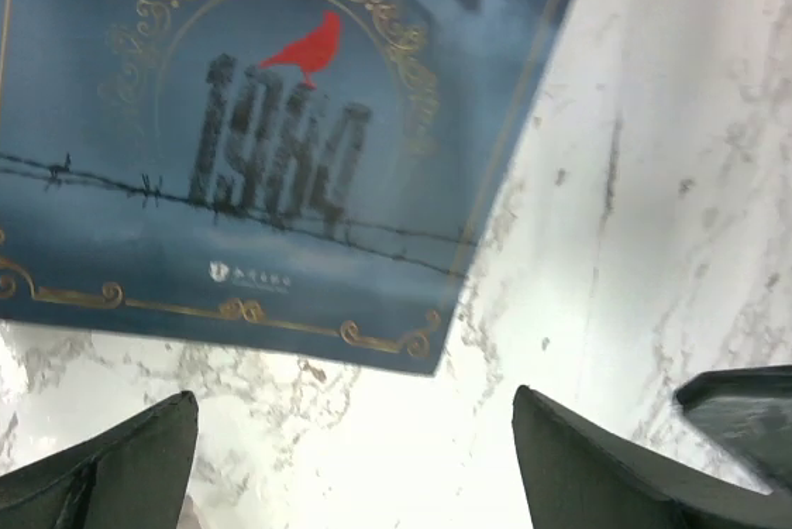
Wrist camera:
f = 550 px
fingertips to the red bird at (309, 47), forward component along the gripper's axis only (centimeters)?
about 6.8 cm
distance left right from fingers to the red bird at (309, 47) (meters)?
0.011 m to the left
